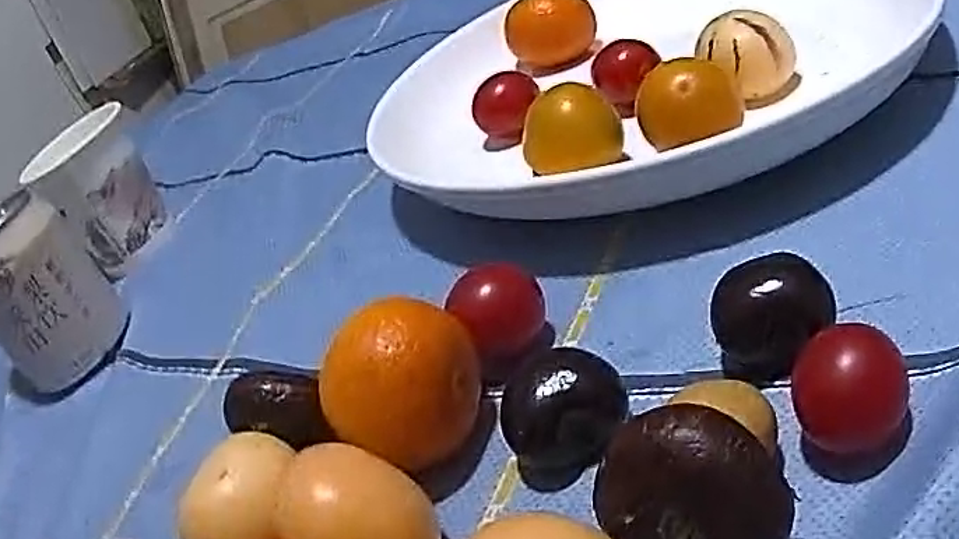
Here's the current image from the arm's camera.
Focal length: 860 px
<question>Estimate the red round fruit seen at (x=849, y=376)'s real width, not how big it looks in the image.</question>
<answer>1.1 inches.</answer>
<question>depth from camera for the red round fruit seen at (x=849, y=376)</question>
<answer>7.3 inches.</answer>
